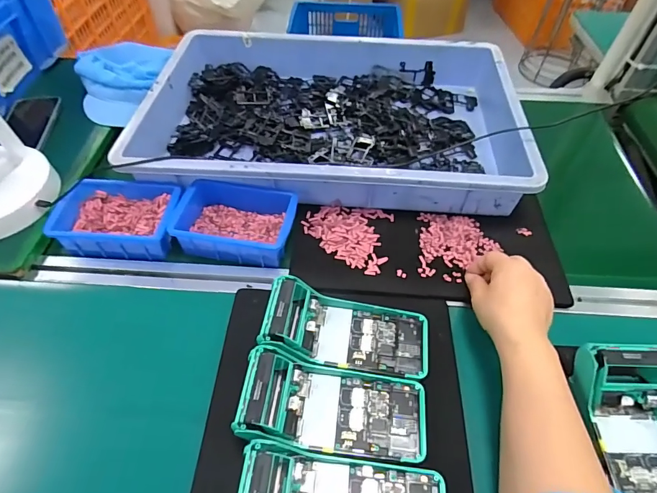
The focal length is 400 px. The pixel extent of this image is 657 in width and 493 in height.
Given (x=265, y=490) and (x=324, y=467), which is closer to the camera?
(x=265, y=490)

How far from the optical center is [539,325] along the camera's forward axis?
37.8cm

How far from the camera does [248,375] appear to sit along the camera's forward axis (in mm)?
349

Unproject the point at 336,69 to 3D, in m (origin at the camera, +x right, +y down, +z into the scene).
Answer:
(0.014, -0.324, 0.724)

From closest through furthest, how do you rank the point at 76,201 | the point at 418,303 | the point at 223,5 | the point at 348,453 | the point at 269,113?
the point at 348,453 → the point at 418,303 → the point at 76,201 → the point at 269,113 → the point at 223,5

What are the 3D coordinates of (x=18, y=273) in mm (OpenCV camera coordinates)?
(-374, 33, 476)

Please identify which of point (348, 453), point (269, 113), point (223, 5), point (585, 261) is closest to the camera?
point (348, 453)

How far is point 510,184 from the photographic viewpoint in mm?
477

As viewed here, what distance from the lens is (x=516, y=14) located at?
6.649ft

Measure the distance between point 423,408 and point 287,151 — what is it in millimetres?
394

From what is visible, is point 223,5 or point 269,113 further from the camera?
point 223,5

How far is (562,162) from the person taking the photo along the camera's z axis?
0.889 meters

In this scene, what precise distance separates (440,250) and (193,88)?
1.641 ft

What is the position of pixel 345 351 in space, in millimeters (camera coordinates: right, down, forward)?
(18, 111, 416)

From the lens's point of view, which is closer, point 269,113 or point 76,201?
point 76,201

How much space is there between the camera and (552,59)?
5.940 feet

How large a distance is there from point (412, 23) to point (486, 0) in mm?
685

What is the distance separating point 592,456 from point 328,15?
176.8 centimetres

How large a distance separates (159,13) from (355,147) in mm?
1156

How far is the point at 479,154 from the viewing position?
60.6cm

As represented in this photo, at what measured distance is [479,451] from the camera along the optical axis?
0.366 metres

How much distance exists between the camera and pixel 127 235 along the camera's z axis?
493mm

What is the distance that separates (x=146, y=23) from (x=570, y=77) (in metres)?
1.278
